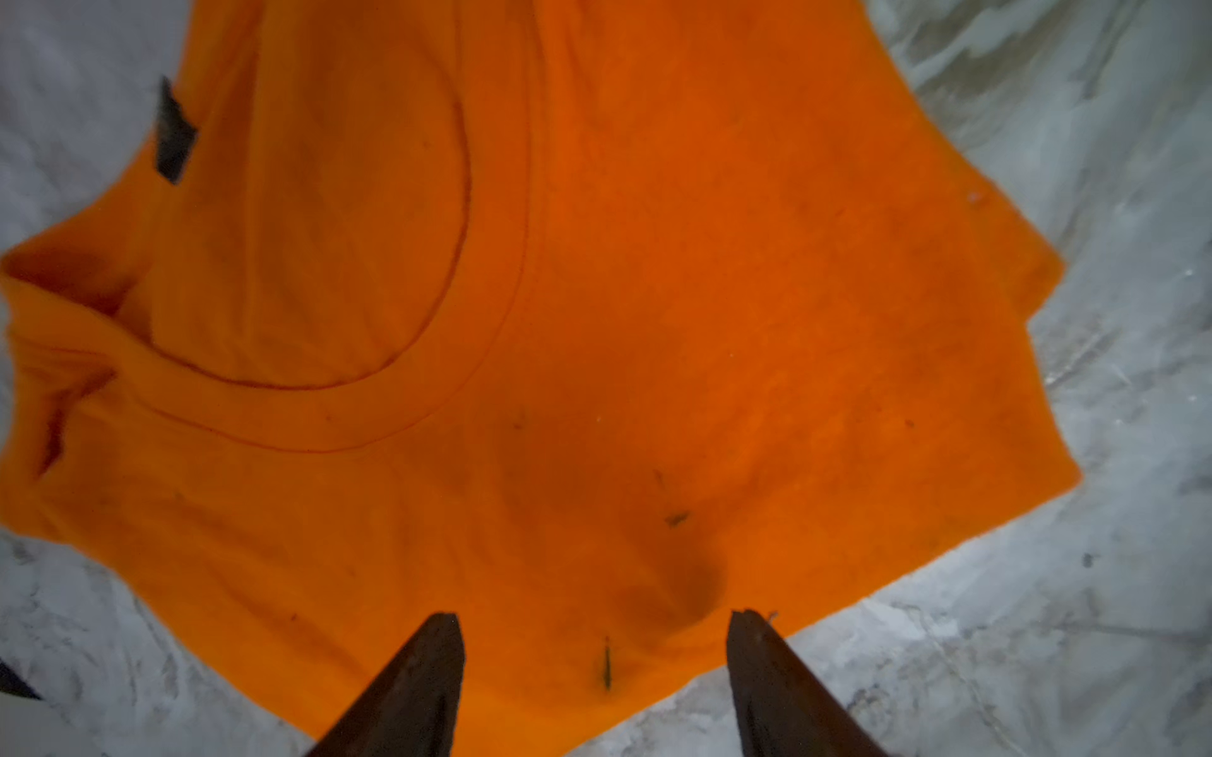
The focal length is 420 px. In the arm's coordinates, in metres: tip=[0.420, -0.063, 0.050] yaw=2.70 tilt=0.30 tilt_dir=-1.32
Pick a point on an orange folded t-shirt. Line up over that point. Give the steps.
Orange folded t-shirt: at (623, 295)
Spot straight below the gripper: (611, 579)
Error right in the picture ≈ 0.002 m
Error up in the picture ≈ 0.067 m
Picture right, in the arm's axes = (cos(yaw), sin(yaw)) = (cos(2.70), sin(2.70)) = (-0.904, 0.427)
Picture up, in the arm's axes = (-sin(yaw), cos(yaw)) = (-0.427, -0.904)
Move = error right × picture right + error up × picture up = 0.002 × (-0.904, 0.427) + 0.067 × (-0.427, -0.904) = (-0.030, -0.060) m
Target = tip + move = (0.420, -0.063) + (-0.030, -0.060) = (0.390, -0.123) m
Length of the move = √((-0.030)² + (-0.060)²) = 0.067 m
Lined up already (within 0.02 m)? 0.067 ≥ 0.02, so no
